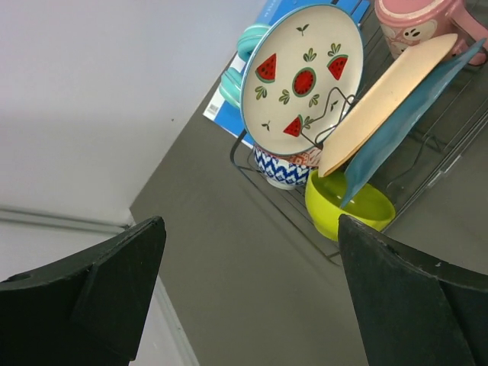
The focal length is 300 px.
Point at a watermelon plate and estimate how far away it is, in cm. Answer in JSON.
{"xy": [301, 76], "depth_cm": 40.3}
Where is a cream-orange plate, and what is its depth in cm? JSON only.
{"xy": [389, 99], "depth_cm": 25.7}
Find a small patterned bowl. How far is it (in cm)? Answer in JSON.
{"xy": [282, 169], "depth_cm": 39.2}
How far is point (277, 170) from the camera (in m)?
0.395
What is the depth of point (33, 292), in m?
0.061
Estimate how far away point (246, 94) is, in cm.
37.1
